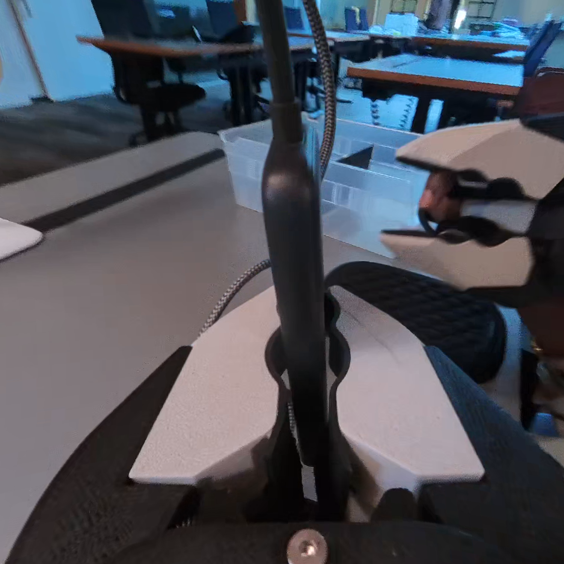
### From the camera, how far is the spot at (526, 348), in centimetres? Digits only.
32.5

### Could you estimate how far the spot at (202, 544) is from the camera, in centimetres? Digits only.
4.8

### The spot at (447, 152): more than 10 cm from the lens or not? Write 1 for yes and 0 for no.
1

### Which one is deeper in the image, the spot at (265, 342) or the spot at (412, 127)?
spot at (412, 127)

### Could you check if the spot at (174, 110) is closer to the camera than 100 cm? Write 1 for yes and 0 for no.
0

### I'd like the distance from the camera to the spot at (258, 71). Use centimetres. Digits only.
339.3

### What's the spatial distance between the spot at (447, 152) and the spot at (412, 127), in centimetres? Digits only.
180.1

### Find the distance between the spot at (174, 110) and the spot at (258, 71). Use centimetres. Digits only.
107.2

